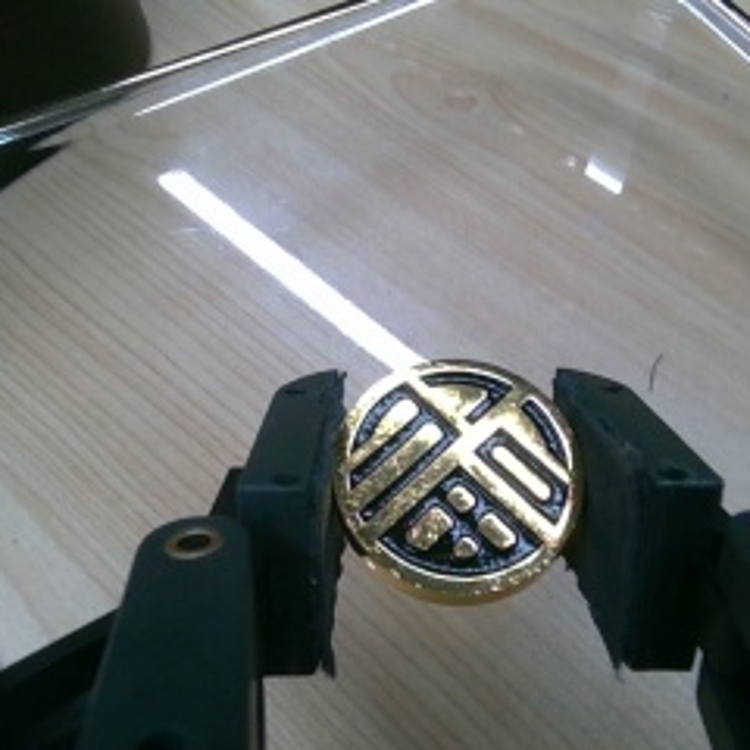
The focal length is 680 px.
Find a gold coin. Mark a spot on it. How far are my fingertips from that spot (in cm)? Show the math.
Where the fingertips would meet: pixel (443, 414), depth ≈ 11.2 cm
Gold coin: pixel (457, 476), depth ≈ 8.8 cm
Forward = object depth - fingertip depth = 8.8 - 11.2 = -2.4 cm
Right of the fingertips ≈ 0.0 cm
Down from the fingertips ≈ 0.7 cm
Distance = sqrt(forward^2 + right^2 + down^2) = sqrt((-2.4)^2 + 0.0^2 + 0.7^2) = 2.5 cm
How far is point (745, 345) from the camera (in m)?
0.16
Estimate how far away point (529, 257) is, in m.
0.17
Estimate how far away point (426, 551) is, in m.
0.08
